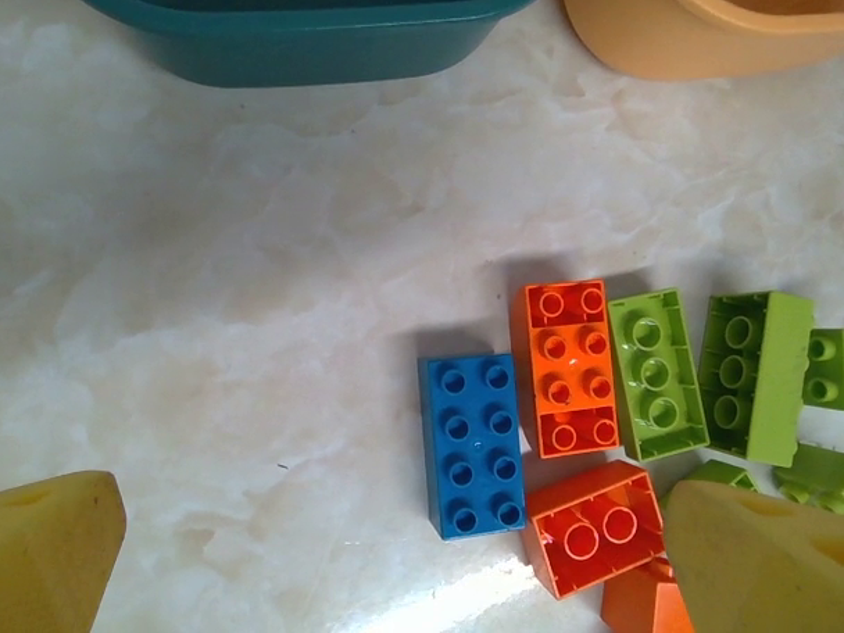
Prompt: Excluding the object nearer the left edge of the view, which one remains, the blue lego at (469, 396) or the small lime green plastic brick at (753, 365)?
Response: the small lime green plastic brick

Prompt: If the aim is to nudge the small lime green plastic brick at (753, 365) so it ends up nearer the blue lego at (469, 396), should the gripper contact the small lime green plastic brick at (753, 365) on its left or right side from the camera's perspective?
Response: right

